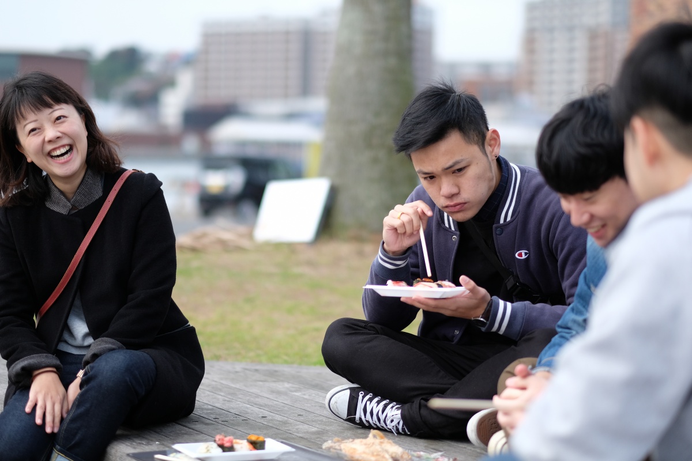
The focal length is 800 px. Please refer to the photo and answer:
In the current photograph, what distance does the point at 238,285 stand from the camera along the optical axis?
23.2 feet

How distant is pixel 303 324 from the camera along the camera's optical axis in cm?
572

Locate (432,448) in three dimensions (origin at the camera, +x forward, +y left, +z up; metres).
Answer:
(2.60, -0.28, -0.71)

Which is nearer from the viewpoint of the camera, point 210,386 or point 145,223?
point 145,223

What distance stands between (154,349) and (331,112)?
687 cm

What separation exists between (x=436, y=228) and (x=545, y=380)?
115cm

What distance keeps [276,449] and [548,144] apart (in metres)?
1.23

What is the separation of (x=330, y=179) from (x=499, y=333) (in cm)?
672

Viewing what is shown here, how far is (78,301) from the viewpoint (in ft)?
9.37

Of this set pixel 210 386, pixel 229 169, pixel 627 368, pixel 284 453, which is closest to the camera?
pixel 627 368

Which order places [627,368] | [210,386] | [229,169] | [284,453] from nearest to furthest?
[627,368], [284,453], [210,386], [229,169]

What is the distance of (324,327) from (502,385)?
3.43 metres

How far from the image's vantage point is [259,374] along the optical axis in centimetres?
390

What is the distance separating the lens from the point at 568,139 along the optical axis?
6.17 ft

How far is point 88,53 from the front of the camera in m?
11.4

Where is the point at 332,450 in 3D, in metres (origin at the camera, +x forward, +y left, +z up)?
(2.53, 0.04, -0.70)

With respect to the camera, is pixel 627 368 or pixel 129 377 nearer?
pixel 627 368

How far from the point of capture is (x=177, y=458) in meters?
2.26

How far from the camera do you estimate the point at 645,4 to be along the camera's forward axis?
41.6 ft

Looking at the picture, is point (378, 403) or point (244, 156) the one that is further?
point (244, 156)

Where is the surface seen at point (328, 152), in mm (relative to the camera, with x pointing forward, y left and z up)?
(9422, 208, 925)

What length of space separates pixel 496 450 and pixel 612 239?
0.62 m

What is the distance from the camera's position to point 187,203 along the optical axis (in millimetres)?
25828
